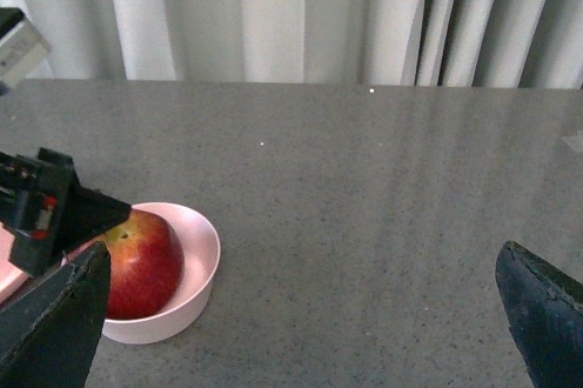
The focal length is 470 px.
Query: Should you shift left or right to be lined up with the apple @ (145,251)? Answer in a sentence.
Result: With respect to the fingers, the apple @ (145,251) is located on the left.
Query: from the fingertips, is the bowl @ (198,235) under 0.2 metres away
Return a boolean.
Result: false
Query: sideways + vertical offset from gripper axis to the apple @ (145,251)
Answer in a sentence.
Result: In the end effector's frame, pointing the fingers straight at the apple @ (145,251) calls for a shift of 0.094 metres to the left and 0.159 metres down.
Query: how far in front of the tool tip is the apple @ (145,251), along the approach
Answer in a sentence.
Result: The along-axis distance from the fingertips to the apple @ (145,251) works out to 0.176 metres.
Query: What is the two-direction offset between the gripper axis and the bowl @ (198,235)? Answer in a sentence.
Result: To center the bowl @ (198,235) on the tool axis, the gripper moves 0.066 metres to the left and 0.196 metres down.
